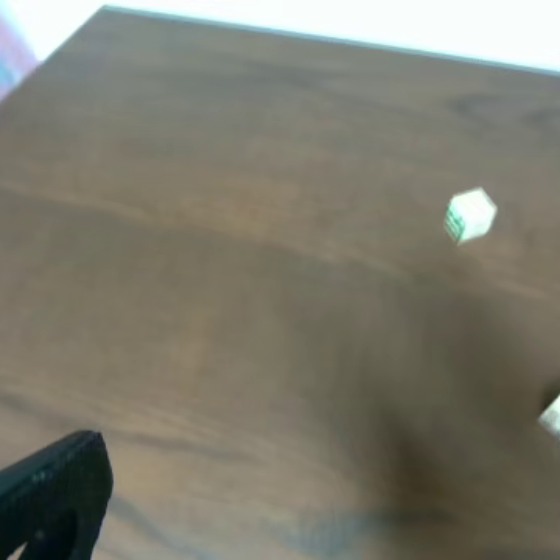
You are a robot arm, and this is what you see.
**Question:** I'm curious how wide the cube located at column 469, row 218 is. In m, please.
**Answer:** 0.046 meters

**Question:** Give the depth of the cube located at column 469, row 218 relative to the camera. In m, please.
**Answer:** 0.440 meters

